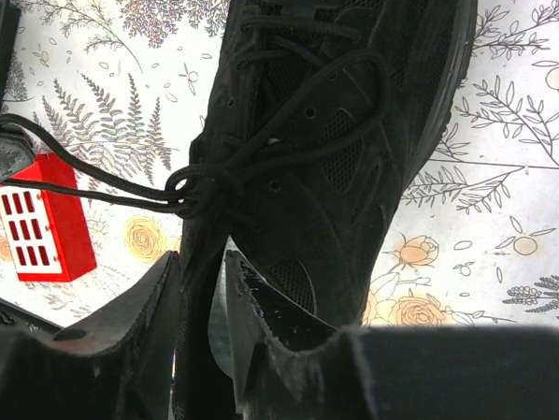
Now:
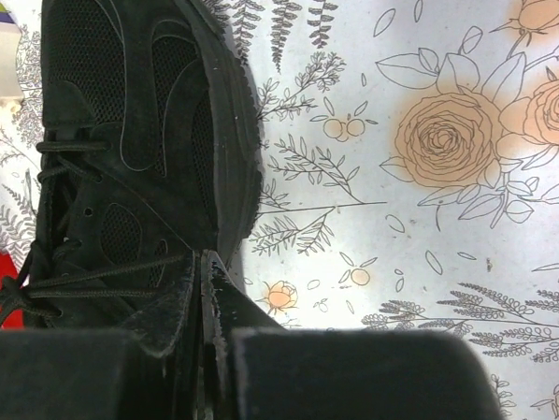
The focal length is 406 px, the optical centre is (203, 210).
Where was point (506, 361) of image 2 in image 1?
out of view
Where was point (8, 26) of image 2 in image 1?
out of view
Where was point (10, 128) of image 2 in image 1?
[112, 8]
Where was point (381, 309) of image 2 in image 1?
[538, 282]
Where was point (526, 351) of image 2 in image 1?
out of view
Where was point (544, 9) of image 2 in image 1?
out of view
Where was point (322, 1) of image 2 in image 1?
out of view
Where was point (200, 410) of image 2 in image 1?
on the gripper
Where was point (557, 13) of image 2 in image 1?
out of view
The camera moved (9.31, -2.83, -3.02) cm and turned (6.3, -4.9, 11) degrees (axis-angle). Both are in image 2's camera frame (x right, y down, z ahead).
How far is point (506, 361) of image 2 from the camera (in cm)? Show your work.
Match in image 1: out of view, so can't triangulate
Depth ≈ 18.4 cm
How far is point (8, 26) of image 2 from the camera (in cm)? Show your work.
Match in image 1: out of view, so can't triangulate
Depth ≈ 27.9 cm
